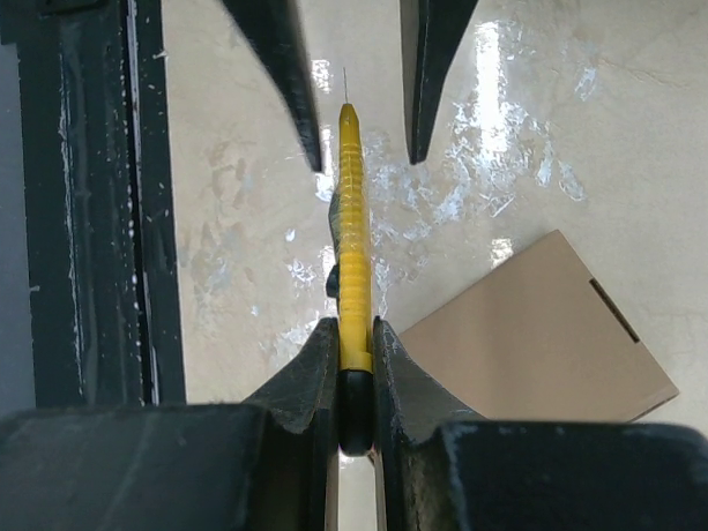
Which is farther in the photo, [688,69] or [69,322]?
[69,322]

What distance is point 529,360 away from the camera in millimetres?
304

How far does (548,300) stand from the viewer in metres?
0.304

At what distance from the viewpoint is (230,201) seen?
394 mm

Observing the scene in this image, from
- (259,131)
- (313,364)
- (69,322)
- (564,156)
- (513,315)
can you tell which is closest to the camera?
(313,364)

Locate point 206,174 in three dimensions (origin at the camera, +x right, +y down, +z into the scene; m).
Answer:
(-0.129, -0.079, 0.400)

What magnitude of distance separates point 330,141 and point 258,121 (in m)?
0.068

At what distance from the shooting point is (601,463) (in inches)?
1.22

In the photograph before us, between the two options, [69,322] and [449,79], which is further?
[69,322]

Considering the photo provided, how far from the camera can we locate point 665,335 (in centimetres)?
31.6

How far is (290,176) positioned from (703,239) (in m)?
0.313

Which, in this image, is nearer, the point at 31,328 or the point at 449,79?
the point at 449,79

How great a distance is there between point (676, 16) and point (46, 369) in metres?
0.595

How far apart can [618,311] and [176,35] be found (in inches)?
16.75

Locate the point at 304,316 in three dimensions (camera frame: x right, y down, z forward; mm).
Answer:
(-41, 43, 377)

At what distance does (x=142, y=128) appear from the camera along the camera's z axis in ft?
1.365

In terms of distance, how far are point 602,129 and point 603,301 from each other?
0.129 m

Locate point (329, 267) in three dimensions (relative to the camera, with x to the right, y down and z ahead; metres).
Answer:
(-0.020, 0.002, 0.373)

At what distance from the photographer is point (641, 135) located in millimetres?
324

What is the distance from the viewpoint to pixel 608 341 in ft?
0.964

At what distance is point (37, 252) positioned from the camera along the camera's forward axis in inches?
16.88

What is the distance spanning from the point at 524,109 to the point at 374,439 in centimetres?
30.4

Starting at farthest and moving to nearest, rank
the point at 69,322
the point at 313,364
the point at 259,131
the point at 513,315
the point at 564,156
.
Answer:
the point at 69,322 → the point at 259,131 → the point at 564,156 → the point at 513,315 → the point at 313,364
